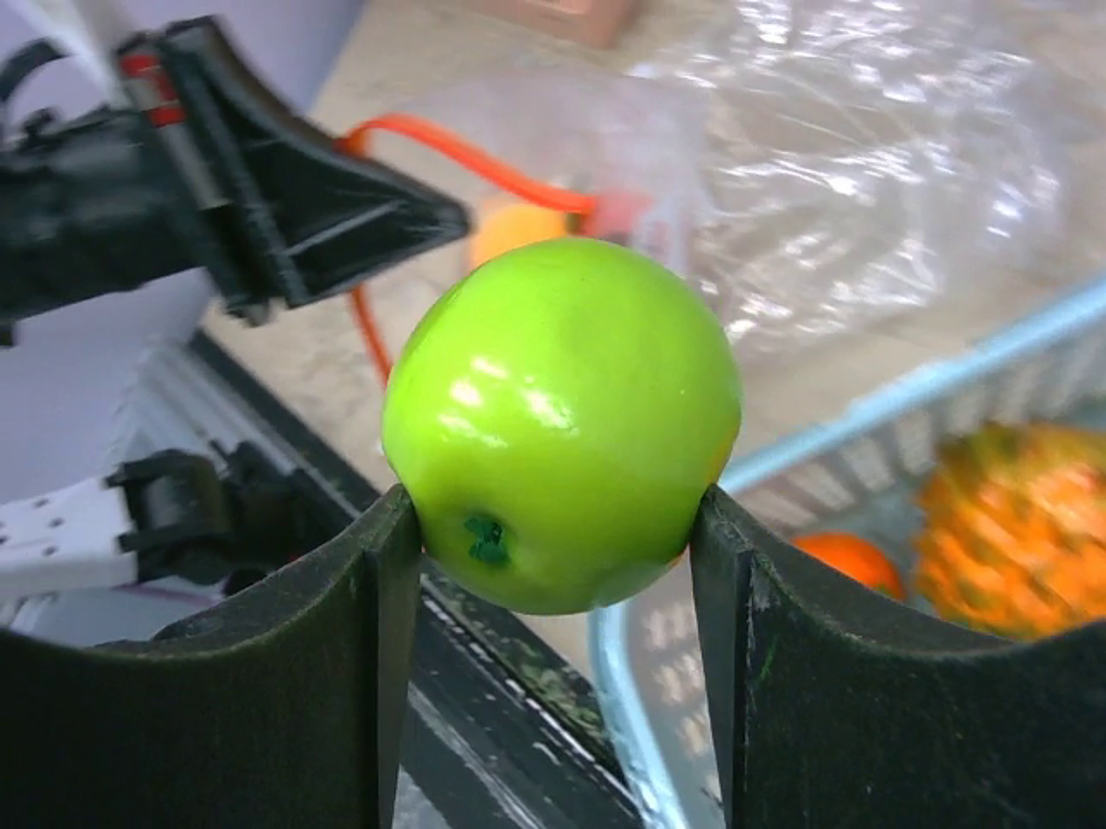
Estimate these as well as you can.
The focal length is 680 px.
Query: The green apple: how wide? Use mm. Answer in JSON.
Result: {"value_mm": 63}
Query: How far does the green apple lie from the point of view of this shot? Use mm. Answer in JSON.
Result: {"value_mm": 114}
